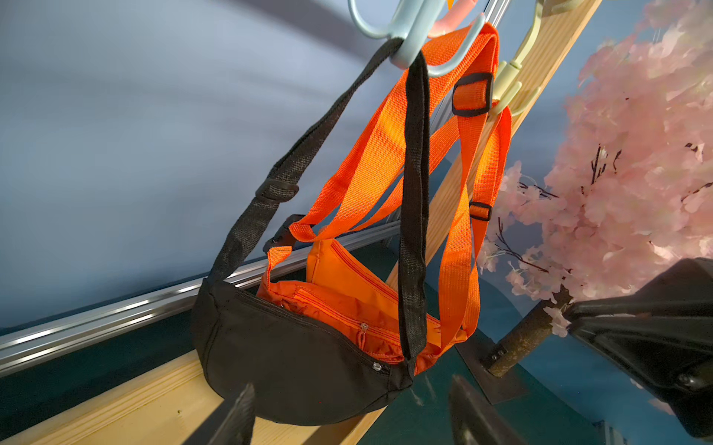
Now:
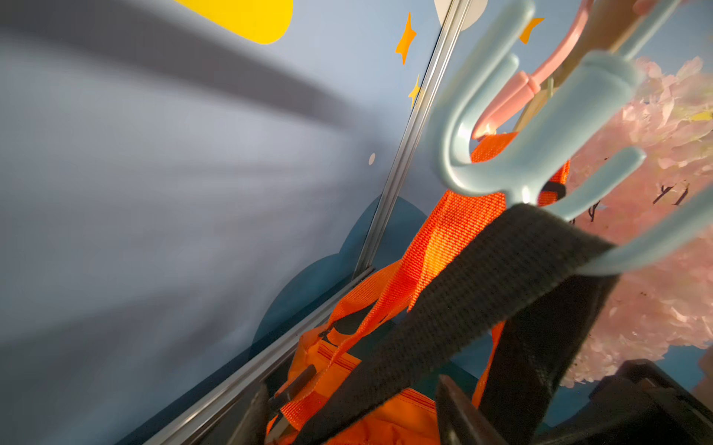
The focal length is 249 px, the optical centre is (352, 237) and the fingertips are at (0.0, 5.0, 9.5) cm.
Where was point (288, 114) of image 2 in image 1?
[326, 44]
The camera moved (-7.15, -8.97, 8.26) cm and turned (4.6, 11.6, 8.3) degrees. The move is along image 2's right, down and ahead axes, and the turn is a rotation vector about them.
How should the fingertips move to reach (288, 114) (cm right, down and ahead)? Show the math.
Match in image 1: (326, 44)
Lens distortion: small, but non-square pixels can throw off triangulation
Depth ≈ 27.5 cm
Right of the camera ≈ -7.1 cm
Down from the camera ≈ -12.7 cm
Offset = (right, down, depth) − fingertips = (-7.1, -12.7, 27.5) − (0.0, 5.0, 9.5) = (-7.1, -17.7, 18.0) cm
If I closed now, would that point be between the fingertips? no
